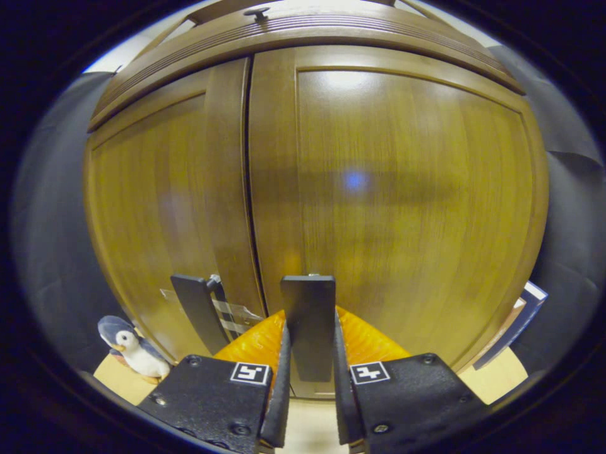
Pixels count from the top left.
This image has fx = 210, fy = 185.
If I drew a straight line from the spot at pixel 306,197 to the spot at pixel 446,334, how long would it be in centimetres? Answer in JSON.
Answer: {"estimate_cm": 22.4}
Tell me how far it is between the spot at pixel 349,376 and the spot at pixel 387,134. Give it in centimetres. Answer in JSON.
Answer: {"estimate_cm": 14.9}
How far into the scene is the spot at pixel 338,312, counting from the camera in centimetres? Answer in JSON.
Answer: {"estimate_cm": 12.9}
